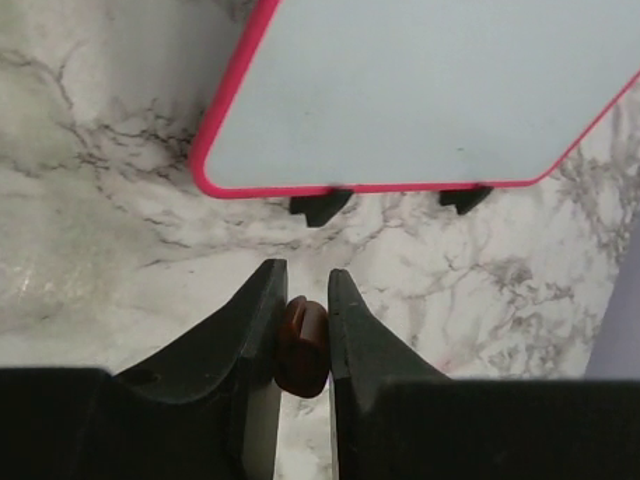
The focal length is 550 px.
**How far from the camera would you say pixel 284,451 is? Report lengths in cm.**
37.5 cm

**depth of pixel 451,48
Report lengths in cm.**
26.0 cm

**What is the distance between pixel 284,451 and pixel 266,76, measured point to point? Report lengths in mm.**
264 mm

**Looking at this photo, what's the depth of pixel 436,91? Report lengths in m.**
0.280 m

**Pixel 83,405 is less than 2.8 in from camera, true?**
yes

